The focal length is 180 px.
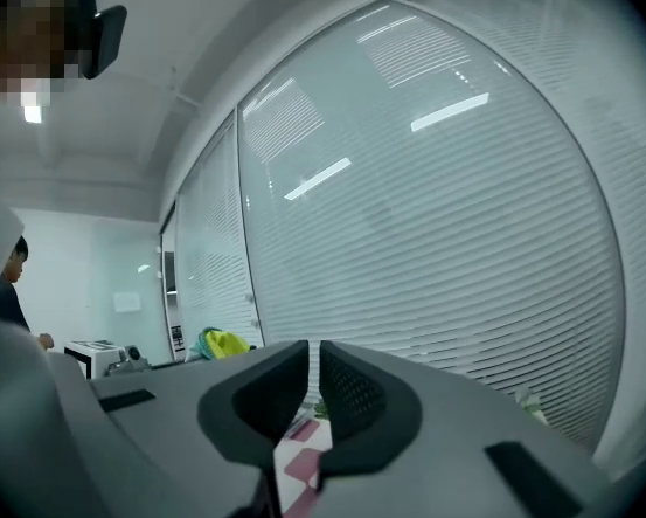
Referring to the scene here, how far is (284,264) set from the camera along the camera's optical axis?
0.590 meters

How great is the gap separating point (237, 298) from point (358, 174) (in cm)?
68.2

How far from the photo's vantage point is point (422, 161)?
1.191ft

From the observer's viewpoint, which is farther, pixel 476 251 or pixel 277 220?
pixel 277 220

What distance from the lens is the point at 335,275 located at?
0.488 metres

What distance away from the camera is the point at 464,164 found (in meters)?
0.311

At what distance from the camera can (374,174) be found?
0.429m

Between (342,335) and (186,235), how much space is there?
1.360 meters

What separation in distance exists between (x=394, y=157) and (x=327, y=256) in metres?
0.322

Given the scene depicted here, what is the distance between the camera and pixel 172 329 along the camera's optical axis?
1654 mm

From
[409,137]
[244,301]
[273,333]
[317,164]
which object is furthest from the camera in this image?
[244,301]

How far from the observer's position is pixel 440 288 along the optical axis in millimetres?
350

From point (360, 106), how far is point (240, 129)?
28.96 inches

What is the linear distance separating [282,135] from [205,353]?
764 millimetres

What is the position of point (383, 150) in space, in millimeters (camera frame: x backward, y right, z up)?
(-413, 162, 287)

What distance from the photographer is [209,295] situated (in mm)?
882

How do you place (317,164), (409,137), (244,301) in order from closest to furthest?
(409,137) < (317,164) < (244,301)

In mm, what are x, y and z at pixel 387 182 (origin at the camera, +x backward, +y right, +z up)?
(-412, 162, 191)

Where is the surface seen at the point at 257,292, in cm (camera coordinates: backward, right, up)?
(-64.7, -25.1, -13.1)

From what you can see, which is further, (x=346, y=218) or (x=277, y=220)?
(x=277, y=220)

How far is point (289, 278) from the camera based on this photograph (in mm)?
578

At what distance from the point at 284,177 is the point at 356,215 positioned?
32.8cm

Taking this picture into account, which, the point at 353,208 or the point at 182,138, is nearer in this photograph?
the point at 353,208
